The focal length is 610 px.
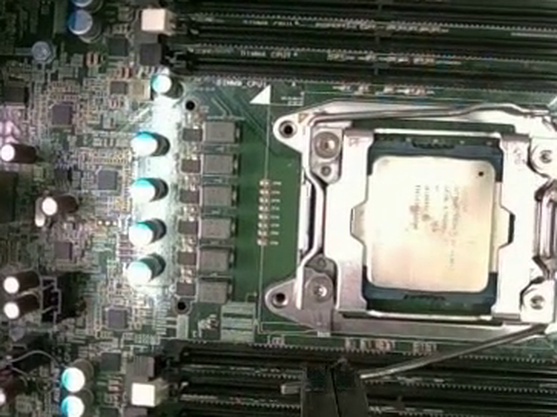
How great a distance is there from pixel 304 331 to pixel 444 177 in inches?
2.66

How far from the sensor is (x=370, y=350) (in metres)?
0.201

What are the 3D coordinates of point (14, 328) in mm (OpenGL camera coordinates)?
(-88, -40, -207)

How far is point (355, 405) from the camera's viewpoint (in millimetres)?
138

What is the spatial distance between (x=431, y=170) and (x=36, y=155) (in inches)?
5.08

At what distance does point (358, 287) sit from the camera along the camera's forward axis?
0.192 metres

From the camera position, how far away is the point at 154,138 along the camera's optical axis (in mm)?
193

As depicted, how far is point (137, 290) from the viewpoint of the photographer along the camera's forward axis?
205mm

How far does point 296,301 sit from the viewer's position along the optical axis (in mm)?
198

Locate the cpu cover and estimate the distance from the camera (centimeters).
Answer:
[326, 241], 19.4 centimeters

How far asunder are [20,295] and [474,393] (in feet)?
0.492

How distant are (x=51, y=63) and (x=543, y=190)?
165 millimetres

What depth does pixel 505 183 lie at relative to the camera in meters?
0.187

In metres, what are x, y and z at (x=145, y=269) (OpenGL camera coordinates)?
(-0.042, -0.019, -0.195)

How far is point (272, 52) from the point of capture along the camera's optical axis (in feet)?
0.643
